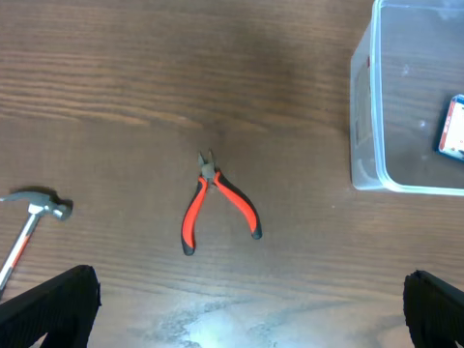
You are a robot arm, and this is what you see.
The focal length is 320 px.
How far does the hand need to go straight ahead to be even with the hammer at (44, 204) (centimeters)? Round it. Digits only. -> 20
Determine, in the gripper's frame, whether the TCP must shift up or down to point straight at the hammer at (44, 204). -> down
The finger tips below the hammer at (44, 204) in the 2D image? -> yes
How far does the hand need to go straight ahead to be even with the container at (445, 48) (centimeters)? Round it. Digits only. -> 33
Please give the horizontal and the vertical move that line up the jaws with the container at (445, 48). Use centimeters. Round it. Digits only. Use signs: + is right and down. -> [23, -4]
